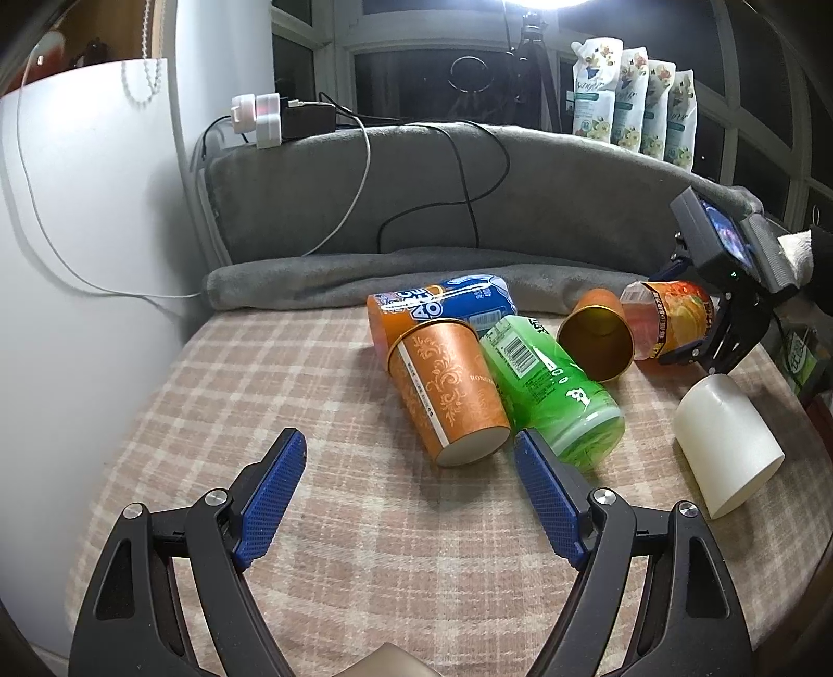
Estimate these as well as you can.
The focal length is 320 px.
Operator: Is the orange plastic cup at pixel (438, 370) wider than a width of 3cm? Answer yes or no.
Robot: yes
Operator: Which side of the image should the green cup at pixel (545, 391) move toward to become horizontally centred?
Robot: left
